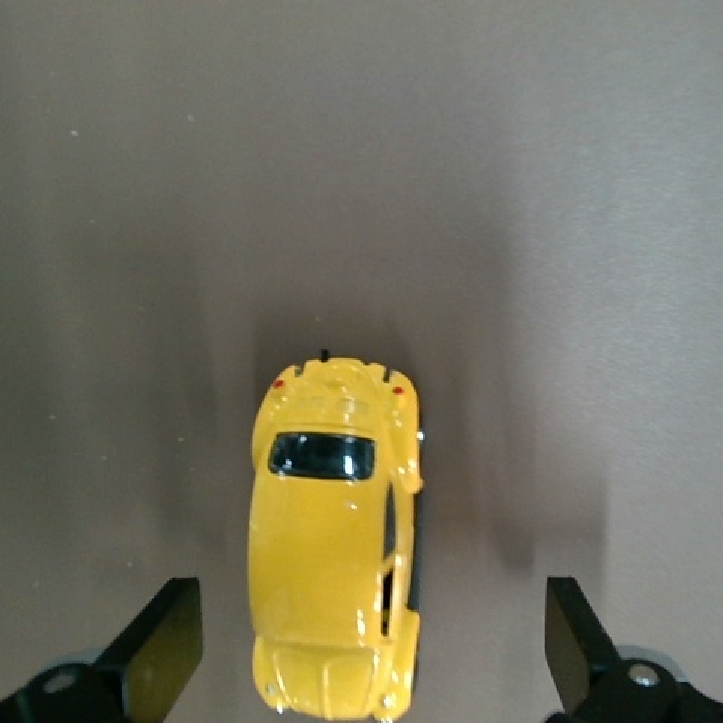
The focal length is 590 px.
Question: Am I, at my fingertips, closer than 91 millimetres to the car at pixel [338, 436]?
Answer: Yes

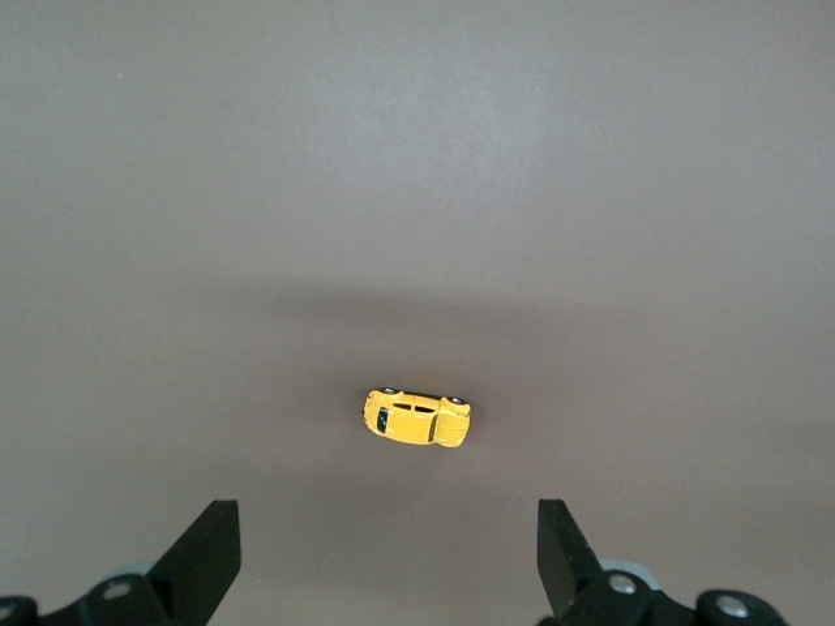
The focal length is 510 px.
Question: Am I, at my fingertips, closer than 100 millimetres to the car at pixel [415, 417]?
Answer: No

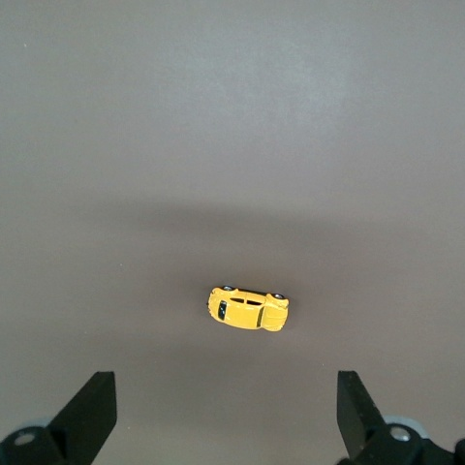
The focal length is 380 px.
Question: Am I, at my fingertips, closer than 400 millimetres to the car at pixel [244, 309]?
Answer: Yes

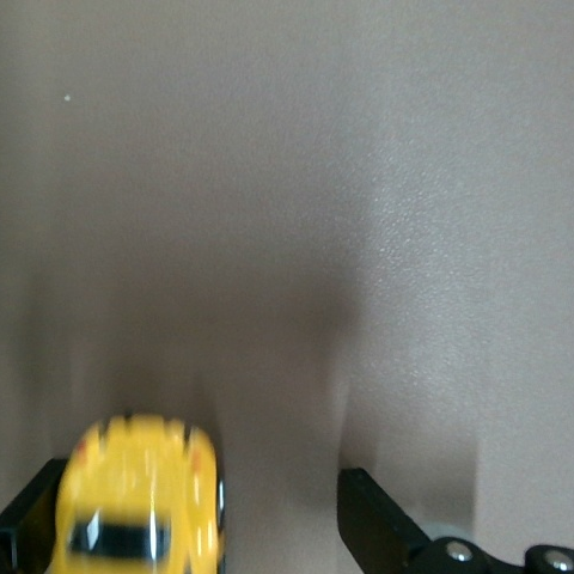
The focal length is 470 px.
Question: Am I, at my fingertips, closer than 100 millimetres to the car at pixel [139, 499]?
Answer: Yes

